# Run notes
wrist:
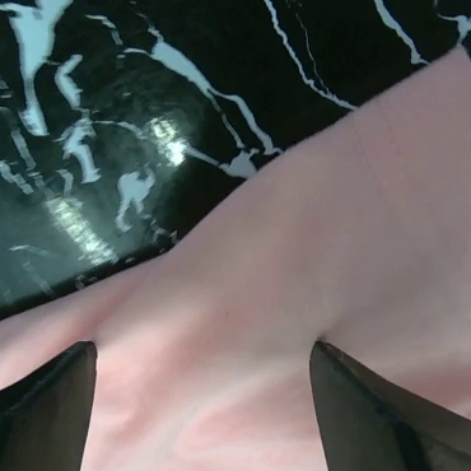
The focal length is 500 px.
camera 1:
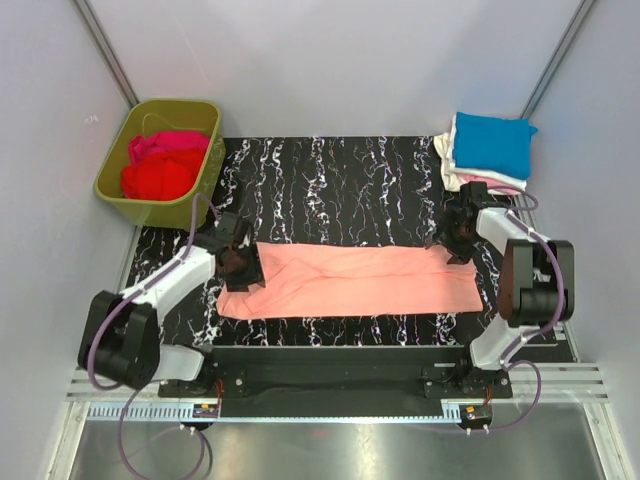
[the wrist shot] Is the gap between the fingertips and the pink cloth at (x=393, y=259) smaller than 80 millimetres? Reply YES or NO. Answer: YES
